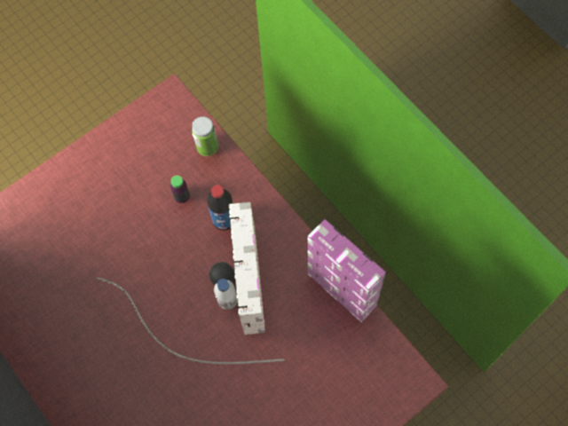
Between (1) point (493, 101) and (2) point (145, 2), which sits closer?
(1) point (493, 101)

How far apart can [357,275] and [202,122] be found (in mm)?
644

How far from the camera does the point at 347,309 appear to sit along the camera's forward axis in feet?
7.277

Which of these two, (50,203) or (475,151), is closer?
(50,203)

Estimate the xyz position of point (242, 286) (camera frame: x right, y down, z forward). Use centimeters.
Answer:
(-10.0, 17.7, 204.9)

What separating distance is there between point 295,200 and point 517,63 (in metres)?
1.064

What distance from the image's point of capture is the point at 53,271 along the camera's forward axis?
228.3cm

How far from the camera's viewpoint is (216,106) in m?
3.351

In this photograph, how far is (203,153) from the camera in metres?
2.381

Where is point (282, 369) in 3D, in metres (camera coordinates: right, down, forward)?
(-0.003, 0.401, 2.167)

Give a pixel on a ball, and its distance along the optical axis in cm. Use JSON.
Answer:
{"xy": [221, 272], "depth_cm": 219.8}

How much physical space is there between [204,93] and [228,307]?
4.525ft

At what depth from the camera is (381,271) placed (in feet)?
6.405

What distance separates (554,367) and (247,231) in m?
1.409

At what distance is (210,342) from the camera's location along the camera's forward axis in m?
2.198

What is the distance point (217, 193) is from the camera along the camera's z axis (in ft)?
7.009

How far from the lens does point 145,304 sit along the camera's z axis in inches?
88.21

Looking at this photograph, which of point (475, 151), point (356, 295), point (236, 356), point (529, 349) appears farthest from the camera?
point (475, 151)
